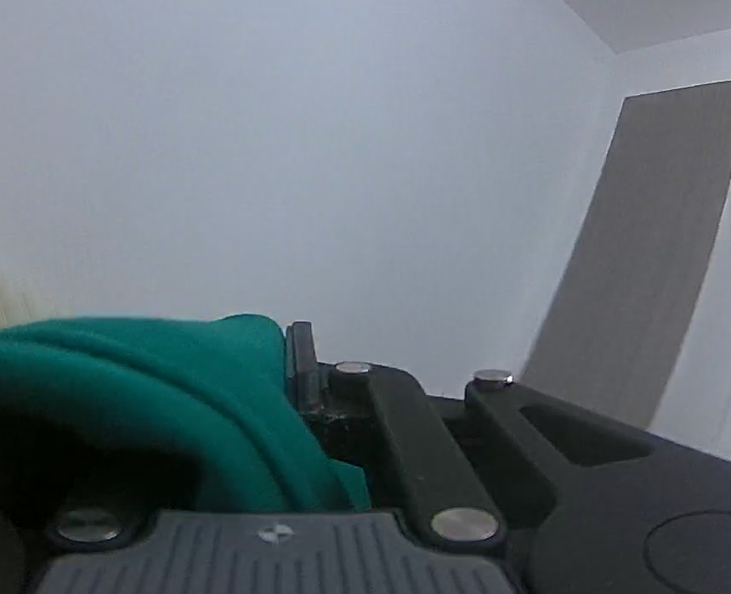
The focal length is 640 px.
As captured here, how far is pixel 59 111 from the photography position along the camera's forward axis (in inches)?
48.17

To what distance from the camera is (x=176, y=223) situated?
1.378 metres

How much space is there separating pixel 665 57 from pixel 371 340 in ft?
4.289

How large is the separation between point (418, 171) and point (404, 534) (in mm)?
1630

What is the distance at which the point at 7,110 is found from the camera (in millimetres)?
1167

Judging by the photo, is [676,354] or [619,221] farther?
[619,221]

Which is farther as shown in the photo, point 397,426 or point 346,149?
point 346,149

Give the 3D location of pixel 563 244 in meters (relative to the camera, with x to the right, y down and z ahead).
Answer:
(0.616, -0.146, 1.916)

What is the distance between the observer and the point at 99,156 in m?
1.279

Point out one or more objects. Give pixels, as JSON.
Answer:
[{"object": "green garment", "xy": [127, 377]}]

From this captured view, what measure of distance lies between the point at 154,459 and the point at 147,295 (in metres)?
1.365

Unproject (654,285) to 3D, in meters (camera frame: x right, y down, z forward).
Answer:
(0.783, -0.005, 1.613)

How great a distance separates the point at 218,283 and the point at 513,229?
2.848 feet

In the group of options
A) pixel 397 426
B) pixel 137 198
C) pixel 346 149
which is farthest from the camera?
pixel 346 149

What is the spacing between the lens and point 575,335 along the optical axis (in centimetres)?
175.9

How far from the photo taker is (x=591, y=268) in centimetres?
180.6

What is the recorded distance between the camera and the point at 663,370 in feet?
4.847

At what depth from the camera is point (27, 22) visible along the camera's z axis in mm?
1154
